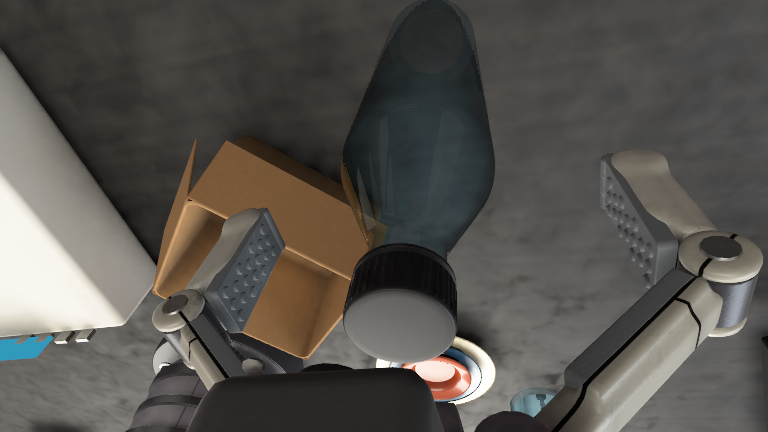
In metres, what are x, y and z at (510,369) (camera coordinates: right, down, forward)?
(0.172, 0.208, 0.612)

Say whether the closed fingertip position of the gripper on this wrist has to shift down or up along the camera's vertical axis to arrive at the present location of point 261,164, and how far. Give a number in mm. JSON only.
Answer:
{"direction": "up", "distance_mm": 40}

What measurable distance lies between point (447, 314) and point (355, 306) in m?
0.026

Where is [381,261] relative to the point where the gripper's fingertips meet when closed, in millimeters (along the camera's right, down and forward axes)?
(-12, 17, 5)

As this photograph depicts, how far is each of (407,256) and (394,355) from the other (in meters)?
0.032

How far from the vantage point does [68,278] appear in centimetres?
46.6

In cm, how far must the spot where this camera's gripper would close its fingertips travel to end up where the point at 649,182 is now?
5.6

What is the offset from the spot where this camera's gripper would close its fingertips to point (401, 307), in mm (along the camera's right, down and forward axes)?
(-7, 29, -2)

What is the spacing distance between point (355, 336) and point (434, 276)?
1.20 inches

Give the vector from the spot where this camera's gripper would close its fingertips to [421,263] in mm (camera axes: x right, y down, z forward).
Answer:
(-1, 18, 2)

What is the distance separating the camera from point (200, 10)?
0.379m

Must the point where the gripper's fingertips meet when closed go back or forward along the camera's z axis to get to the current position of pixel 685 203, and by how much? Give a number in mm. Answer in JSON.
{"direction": "back", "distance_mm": 38}

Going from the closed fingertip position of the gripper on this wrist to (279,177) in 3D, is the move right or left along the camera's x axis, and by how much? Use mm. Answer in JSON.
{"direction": "left", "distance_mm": 102}

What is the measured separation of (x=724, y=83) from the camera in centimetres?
36.5

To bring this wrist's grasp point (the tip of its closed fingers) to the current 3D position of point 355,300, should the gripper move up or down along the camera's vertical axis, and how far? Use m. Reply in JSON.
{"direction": "down", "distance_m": 0.028}

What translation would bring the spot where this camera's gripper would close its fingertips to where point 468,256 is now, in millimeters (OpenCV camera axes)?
(83, 49, 374)

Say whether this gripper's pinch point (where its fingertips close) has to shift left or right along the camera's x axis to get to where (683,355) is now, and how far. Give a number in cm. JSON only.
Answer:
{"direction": "right", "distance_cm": 3.8}

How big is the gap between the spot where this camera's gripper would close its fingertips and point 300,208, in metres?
0.268

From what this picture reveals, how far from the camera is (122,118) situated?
17.70 inches

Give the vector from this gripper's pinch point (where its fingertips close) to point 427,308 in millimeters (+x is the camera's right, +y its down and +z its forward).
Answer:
(0, 29, -3)
